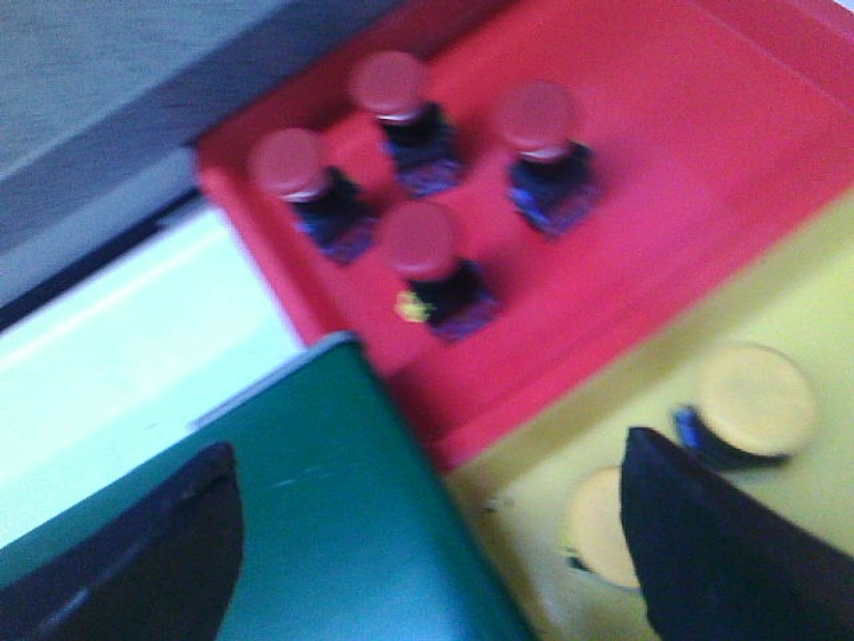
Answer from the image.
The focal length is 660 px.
Poking the yellow button at pixel (754,394) so it moves toward the image's vertical centre line: left or right side?
right
In a horizontally flipped copy of this image, which side of the yellow button at pixel (754,394) would the red button at pixel (419,234) be on, right or left?
right
